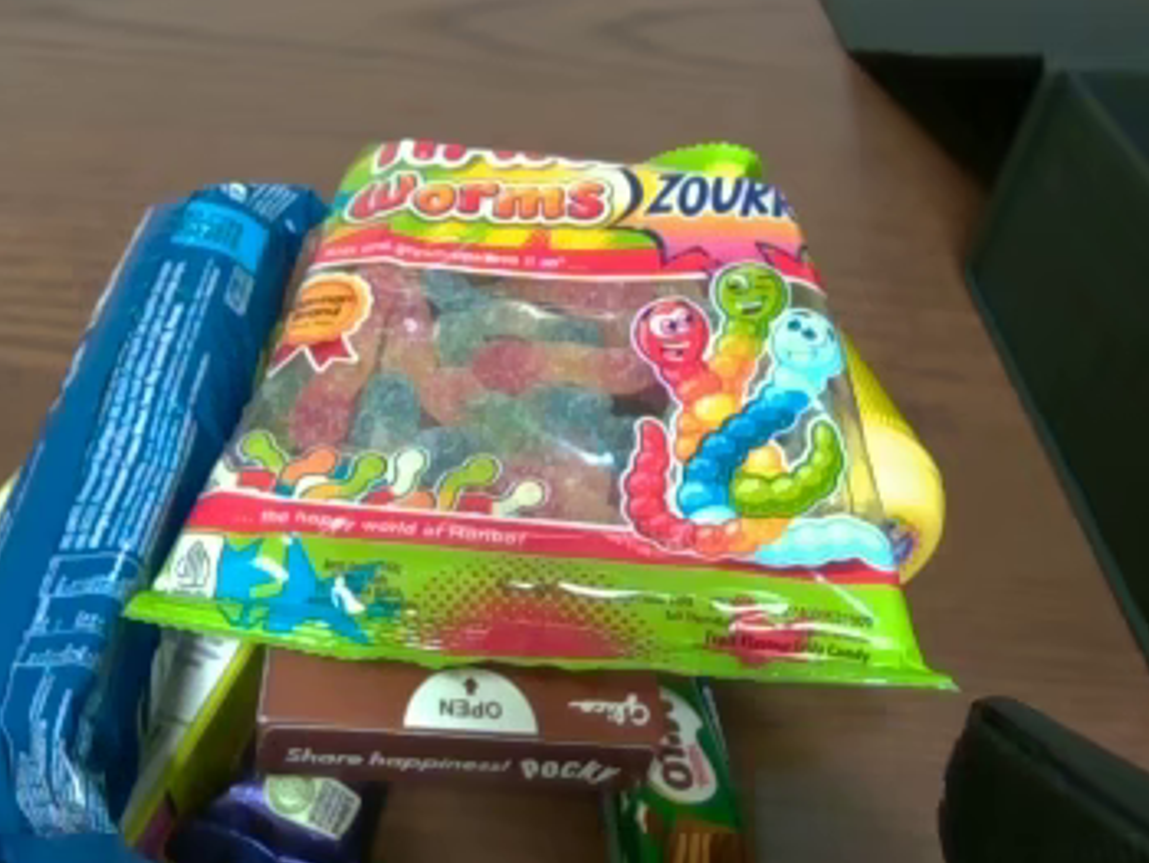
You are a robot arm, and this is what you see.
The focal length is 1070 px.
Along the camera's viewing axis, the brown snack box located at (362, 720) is 191 mm out.
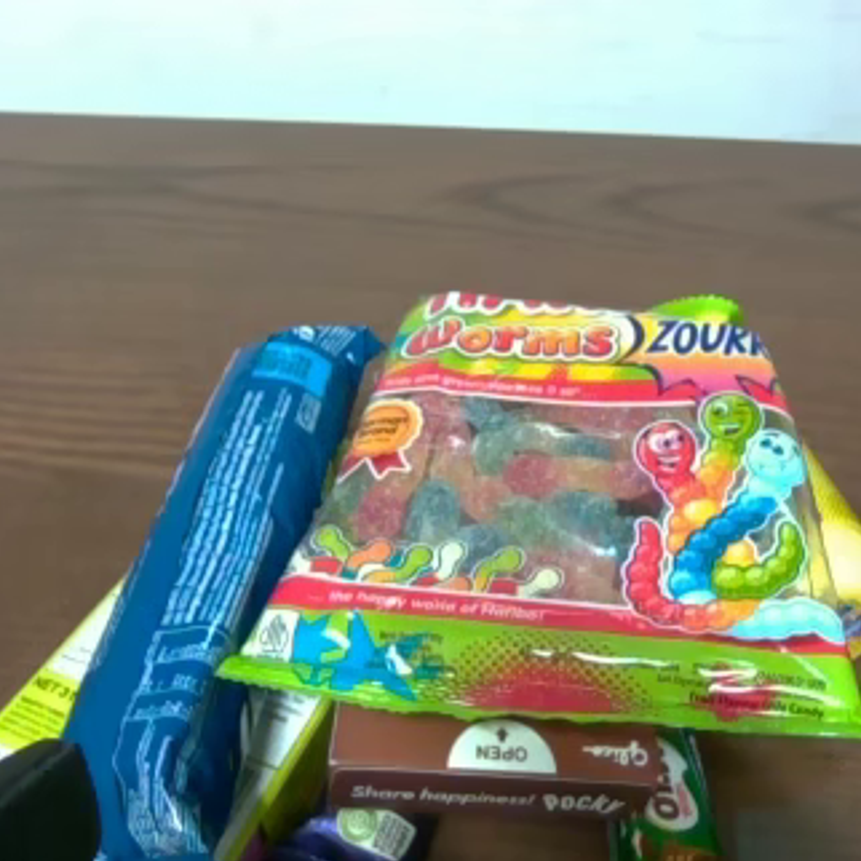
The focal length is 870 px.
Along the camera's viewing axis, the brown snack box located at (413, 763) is 191 mm out.
